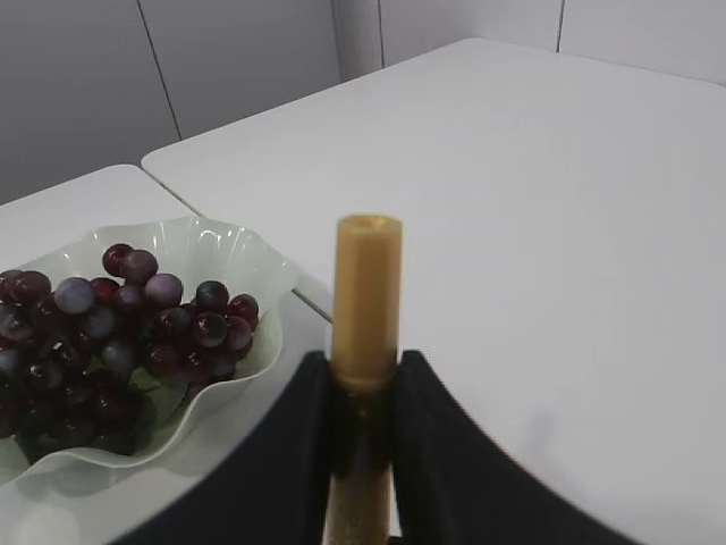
depth check: the grape at 102,330 vs the gold glue stick at 368,284, which is farther
A. the grape
B. the gold glue stick
Answer: A. the grape
Does the surface at 643,470 appear closer to the camera than the pale green plate at 245,256 in this picture?
A. Yes
B. No
Answer: A. Yes
Checking: how far is the surface at 180,57 from my camera right now?
A. 101.6 cm
B. 149.6 cm
Answer: A. 101.6 cm
